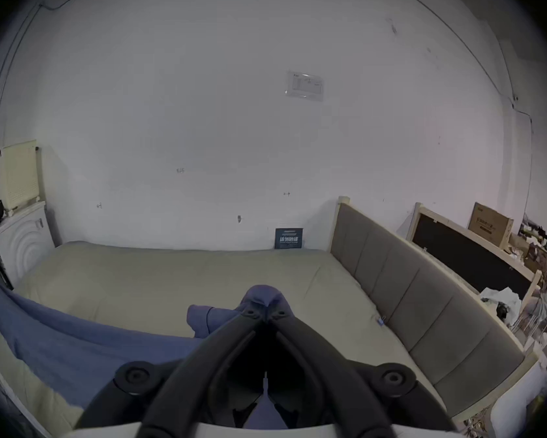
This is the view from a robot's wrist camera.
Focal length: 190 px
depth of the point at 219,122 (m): 0.87
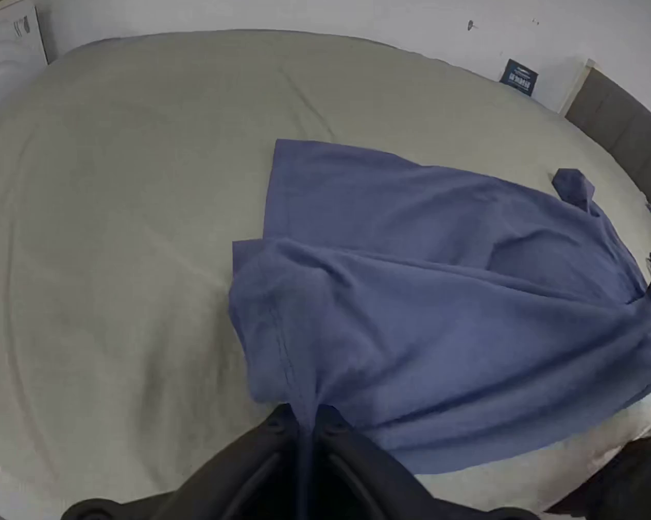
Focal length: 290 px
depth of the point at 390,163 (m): 0.28
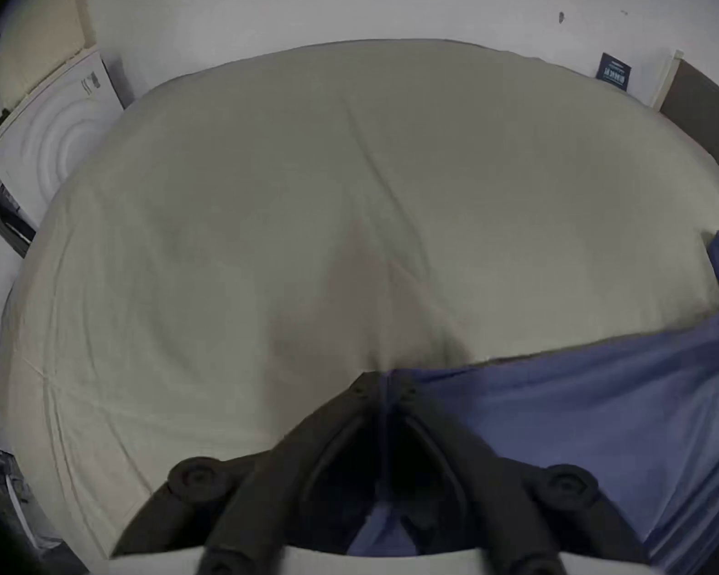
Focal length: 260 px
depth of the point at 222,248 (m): 0.16
